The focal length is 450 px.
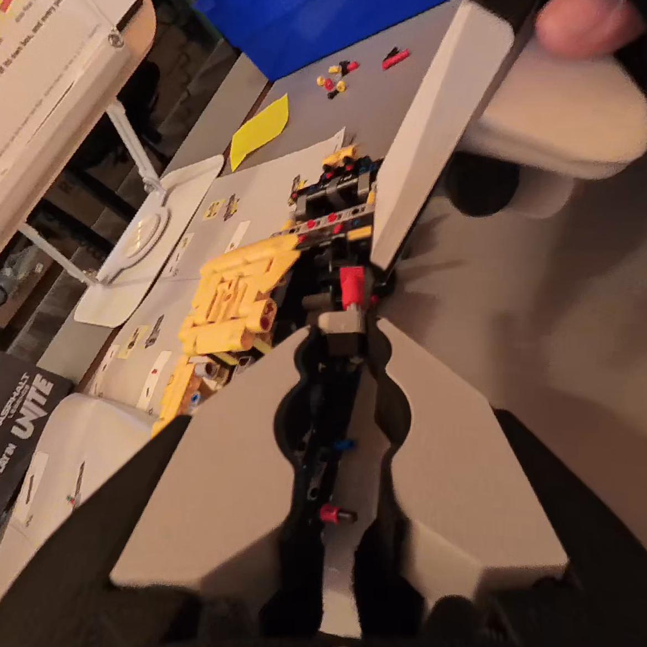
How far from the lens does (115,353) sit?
1.339 feet

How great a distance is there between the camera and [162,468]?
81 millimetres

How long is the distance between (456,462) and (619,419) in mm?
98

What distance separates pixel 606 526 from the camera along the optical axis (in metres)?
0.065

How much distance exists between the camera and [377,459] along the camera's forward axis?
0.191 meters

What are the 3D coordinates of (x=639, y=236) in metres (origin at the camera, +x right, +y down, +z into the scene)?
(0.126, -0.033, 0.173)

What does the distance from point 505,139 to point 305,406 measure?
0.087 meters

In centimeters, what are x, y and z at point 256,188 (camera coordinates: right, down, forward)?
(-5.8, -11.7, 42.0)

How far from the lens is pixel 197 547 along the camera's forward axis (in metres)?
0.065

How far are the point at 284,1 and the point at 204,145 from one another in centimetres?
20.1

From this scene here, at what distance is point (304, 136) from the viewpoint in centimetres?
42.2

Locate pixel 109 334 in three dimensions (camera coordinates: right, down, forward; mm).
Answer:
(-215, 16, 467)

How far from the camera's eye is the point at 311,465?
0.616 ft

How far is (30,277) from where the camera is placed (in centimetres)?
333.9

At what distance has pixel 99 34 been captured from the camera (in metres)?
0.421
